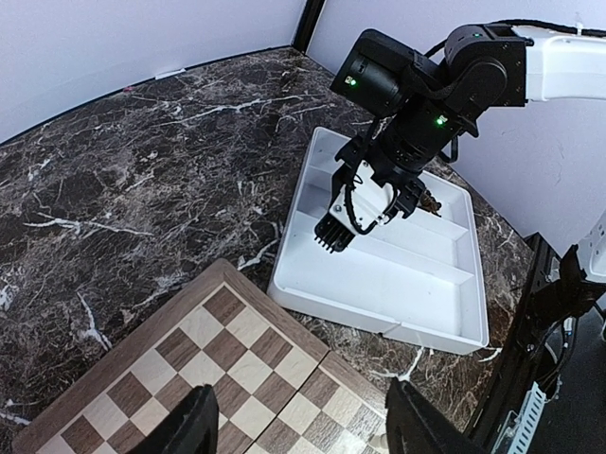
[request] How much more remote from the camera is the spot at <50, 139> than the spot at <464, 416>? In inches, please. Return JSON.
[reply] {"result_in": 2.2}
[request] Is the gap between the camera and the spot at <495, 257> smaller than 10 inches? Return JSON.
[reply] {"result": false}
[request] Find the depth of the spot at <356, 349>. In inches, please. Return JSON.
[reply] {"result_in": 13.1}
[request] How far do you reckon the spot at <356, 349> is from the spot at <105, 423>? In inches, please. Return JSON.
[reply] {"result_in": 10.3}
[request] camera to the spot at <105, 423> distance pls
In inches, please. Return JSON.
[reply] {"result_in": 8.1}
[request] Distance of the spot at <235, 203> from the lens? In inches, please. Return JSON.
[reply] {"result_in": 15.6}
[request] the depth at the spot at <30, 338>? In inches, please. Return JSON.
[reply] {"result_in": 9.3}
